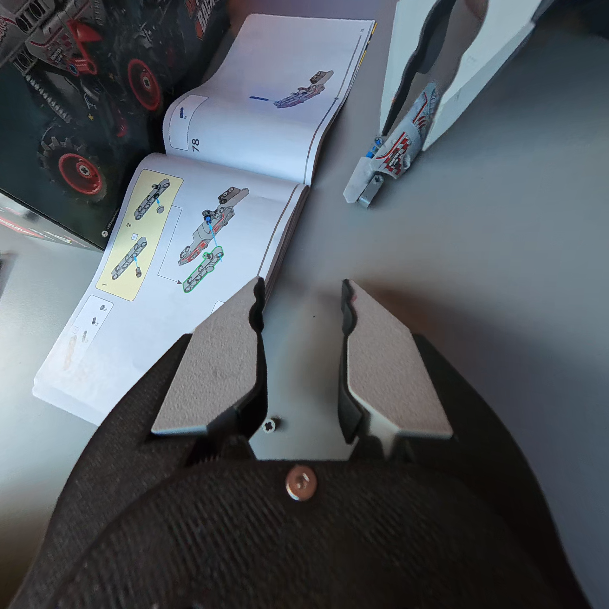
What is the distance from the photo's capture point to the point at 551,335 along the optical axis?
0.480ft

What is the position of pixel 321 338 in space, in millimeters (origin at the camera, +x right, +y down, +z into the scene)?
(11, 22, 160)

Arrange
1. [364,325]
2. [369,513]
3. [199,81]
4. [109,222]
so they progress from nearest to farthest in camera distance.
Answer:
[369,513], [364,325], [109,222], [199,81]

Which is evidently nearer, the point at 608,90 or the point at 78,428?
the point at 78,428

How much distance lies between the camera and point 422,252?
0.169m

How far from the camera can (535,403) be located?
0.138 meters

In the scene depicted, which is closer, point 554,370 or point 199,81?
point 554,370

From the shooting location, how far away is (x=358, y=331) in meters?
0.094

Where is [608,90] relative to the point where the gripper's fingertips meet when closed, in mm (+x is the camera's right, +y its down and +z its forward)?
(226, -144, 37)

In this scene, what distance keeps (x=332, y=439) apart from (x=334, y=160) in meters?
0.196

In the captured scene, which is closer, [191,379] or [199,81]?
[191,379]

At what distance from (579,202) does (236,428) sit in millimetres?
243

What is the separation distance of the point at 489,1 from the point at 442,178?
8.3cm

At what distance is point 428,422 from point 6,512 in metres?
0.240

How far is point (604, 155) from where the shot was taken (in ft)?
0.573

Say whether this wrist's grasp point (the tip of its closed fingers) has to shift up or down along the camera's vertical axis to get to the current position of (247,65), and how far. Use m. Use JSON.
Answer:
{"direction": "up", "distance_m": 0.208}

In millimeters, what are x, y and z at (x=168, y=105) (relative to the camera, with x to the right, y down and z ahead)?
(-112, -164, 211)

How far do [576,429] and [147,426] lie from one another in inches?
7.69

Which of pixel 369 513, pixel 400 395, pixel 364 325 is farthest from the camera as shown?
pixel 364 325

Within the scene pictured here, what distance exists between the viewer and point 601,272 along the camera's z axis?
0.502 feet

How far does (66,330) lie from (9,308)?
2.21 inches

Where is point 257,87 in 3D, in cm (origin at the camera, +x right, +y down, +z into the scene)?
(-4.2, -19.1, 22.4)

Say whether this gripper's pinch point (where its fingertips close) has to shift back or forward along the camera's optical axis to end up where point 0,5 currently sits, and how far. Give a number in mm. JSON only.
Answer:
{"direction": "back", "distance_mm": 38}

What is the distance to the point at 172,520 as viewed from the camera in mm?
45

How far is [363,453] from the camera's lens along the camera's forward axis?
0.058 m

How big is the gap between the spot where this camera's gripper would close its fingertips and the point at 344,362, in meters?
0.078

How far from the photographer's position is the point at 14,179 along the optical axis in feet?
0.431
